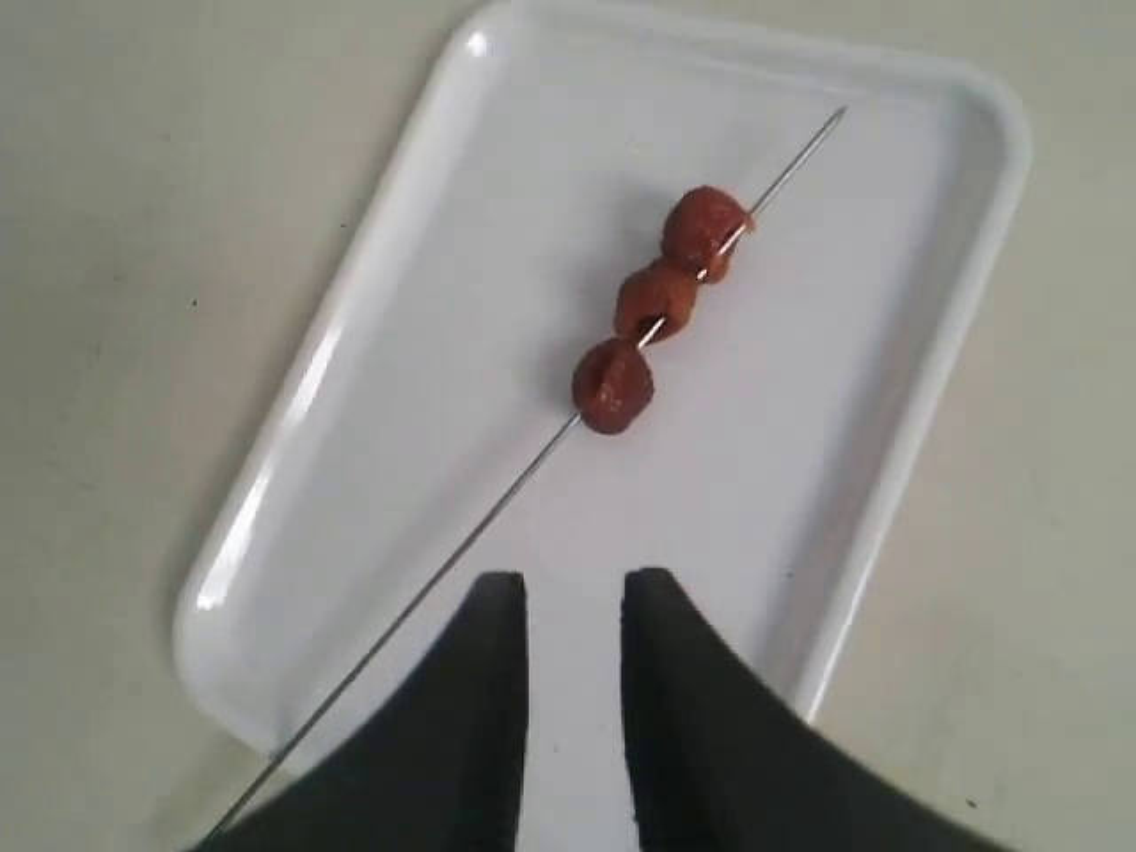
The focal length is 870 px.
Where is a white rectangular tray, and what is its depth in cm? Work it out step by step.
Position in the image: (565, 123)
Edge pixels: (327, 297), (888, 520)
Size in pixels = √((888 - 327)² + (520 - 297)²) = 604 px
True size ≈ 18.8 cm
Distance from the camera = focal length · true size / size in pixels = 870 · 18.8 / 604 = 27.1 cm
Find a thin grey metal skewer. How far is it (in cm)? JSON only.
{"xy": [764, 203], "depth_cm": 25.6}
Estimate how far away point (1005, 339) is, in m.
0.231
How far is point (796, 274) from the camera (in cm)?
25.2
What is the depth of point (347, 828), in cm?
6.3
